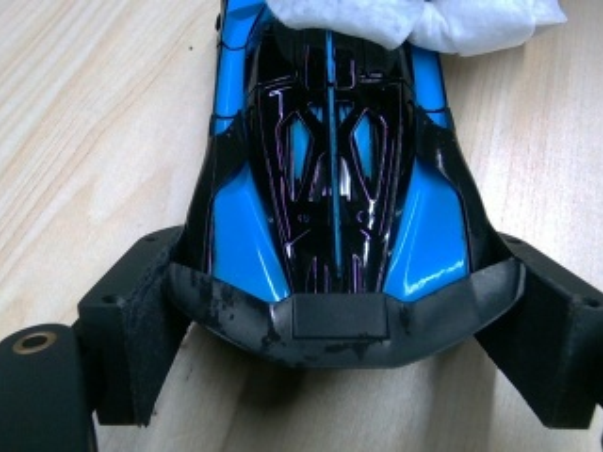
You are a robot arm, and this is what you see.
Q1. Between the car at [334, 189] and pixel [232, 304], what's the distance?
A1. 3.0 centimetres.

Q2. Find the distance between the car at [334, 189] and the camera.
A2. 8.0 centimetres.

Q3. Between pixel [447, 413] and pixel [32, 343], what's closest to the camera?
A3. Pixel [32, 343].

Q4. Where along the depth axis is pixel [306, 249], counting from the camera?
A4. 7.7 centimetres.

